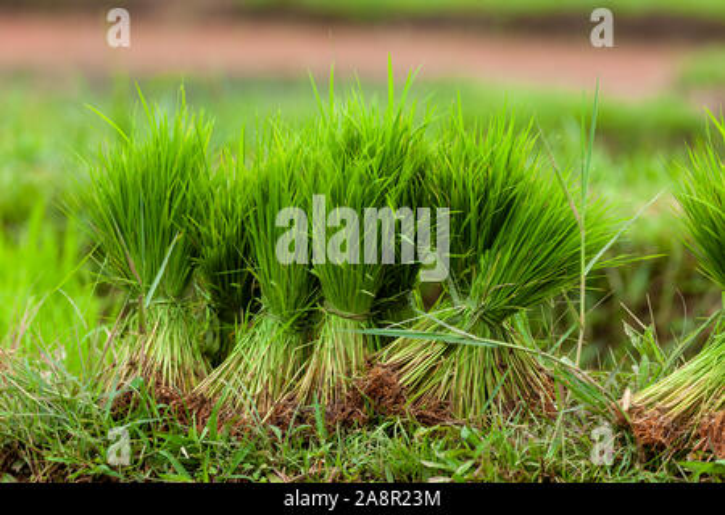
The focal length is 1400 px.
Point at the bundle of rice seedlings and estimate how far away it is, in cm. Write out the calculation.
Pixel: (358, 234)
Edges: (332, 404), (374, 102)
Size in pixels = √((374 - 332)² + (404 - 102)²) = 305 px
Real size ≈ 30.0 cm
Depth = focal length · real size / size in pixels = 1400 · 30.0 / 305 = 137.7 cm
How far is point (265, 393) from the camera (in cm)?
140.1
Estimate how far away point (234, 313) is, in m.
1.465
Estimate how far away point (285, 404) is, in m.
1.397
